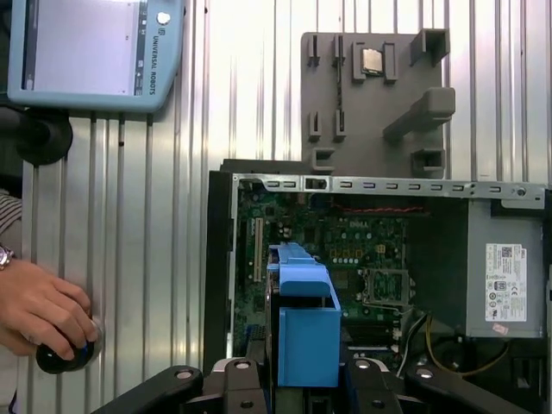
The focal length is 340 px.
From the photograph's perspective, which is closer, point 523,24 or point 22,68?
point 22,68

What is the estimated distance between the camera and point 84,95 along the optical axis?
45.8 centimetres

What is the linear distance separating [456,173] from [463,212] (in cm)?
18.5

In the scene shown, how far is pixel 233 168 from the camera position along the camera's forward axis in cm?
33.8

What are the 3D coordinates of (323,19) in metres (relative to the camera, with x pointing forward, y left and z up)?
(0.508, -0.073, 0.286)

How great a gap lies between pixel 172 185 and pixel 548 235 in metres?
0.451

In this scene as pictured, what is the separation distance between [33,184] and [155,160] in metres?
0.179

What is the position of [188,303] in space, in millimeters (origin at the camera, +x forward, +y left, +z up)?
(487, 122, -132)

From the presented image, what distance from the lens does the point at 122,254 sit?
19.14 inches

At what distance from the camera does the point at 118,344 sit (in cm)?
48.3

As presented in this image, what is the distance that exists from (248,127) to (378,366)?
1.405ft

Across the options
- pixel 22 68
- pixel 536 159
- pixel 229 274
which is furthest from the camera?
pixel 536 159

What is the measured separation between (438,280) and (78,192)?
0.491 metres

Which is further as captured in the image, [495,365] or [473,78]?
[473,78]

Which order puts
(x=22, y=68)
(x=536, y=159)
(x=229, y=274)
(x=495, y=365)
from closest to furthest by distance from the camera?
(x=229, y=274) → (x=495, y=365) → (x=22, y=68) → (x=536, y=159)

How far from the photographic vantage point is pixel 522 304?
34.0 centimetres

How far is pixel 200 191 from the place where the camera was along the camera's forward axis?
0.493m

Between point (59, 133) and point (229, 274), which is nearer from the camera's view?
point (229, 274)

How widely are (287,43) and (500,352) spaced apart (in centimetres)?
50.2

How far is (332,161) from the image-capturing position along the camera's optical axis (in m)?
0.490

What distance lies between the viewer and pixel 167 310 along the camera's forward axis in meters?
0.486

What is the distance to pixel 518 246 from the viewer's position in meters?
0.342

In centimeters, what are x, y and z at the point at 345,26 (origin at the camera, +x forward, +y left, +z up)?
(50.9, -10.7, 27.6)
